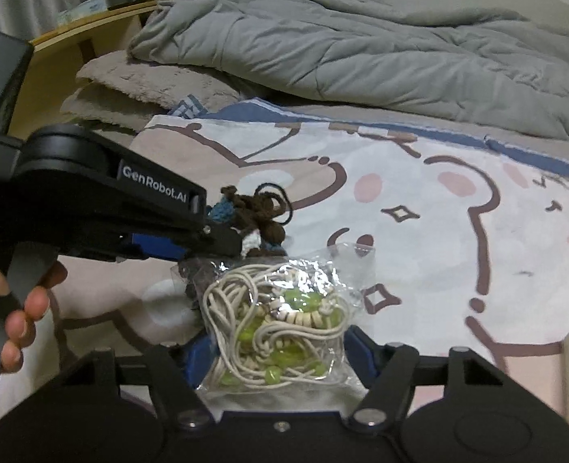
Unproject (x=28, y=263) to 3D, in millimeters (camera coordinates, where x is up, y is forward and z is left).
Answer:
(-11, 93, 109)

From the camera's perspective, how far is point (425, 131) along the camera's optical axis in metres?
0.402

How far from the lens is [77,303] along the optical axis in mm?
243

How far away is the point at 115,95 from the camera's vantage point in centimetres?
56.3

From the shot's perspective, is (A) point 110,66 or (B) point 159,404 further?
(A) point 110,66

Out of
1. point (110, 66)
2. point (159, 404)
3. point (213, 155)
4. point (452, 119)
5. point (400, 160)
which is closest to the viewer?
point (159, 404)

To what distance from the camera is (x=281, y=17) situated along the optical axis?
1.823 ft

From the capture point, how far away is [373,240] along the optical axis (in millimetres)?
255

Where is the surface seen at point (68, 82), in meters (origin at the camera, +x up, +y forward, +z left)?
(0.526, 0.739, 0.725)

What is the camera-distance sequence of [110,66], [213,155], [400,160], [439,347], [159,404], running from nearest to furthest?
[159,404]
[439,347]
[400,160]
[213,155]
[110,66]

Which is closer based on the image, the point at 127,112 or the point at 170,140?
the point at 170,140

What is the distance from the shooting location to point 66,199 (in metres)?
0.087

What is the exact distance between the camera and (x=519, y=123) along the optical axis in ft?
1.402

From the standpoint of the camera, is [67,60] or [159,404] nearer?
[159,404]

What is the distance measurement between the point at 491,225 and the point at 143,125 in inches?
24.33

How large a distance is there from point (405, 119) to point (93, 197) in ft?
1.668

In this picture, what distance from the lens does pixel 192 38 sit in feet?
1.612

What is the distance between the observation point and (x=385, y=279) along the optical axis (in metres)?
0.223

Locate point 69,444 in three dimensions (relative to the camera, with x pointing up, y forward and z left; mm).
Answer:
(-40, 36, 42)

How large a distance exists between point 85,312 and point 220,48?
20.00 inches

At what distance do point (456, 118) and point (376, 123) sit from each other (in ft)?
0.636

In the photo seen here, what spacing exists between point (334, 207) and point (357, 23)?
0.566 meters

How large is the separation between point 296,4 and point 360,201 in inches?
24.92
